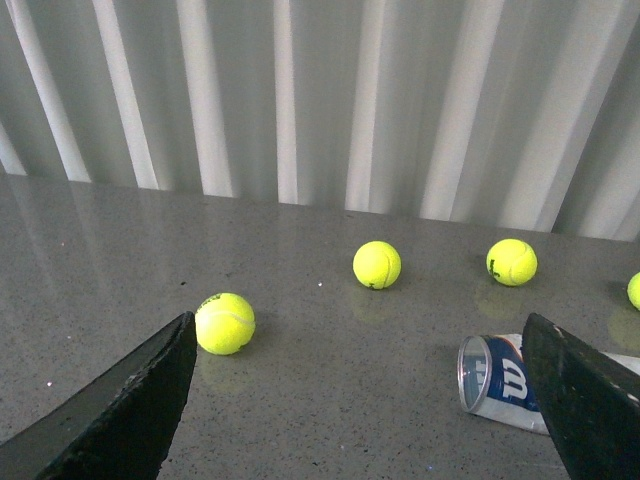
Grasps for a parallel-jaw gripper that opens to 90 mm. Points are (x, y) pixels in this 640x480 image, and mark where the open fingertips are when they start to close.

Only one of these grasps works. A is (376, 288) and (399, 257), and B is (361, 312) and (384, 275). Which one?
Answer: A

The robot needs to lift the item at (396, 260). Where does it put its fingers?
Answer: [[349, 272], [404, 263]]

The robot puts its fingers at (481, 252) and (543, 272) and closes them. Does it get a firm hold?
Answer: Yes

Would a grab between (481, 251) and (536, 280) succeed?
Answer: Yes

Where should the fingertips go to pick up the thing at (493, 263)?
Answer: [[479, 254], [543, 274]]

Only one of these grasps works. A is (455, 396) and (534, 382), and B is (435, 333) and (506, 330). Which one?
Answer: A

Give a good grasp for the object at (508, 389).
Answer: [[444, 368], [524, 367]]

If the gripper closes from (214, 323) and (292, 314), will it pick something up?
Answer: No

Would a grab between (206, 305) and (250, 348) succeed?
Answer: Yes

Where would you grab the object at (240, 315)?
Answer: [[192, 330], [263, 322]]

